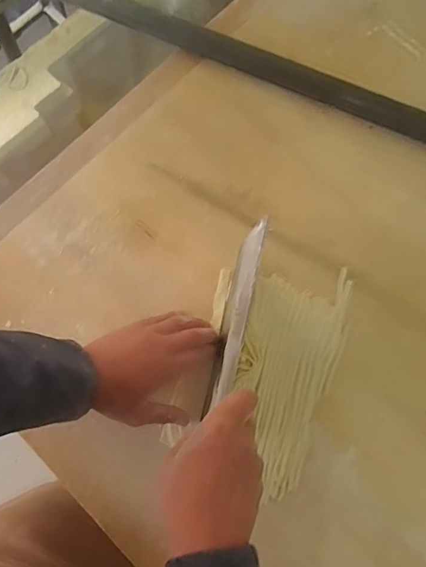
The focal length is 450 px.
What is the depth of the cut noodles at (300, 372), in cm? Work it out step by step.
Endpoints: (308, 293), (264, 502)
Real size ≈ 23.3 cm
Size in the image = √((308 - 264)² + (502 - 293)²) = 214 px
Distance = focal length × real size / size in the image = 450 × 23.3 / 214 = 49.0 cm
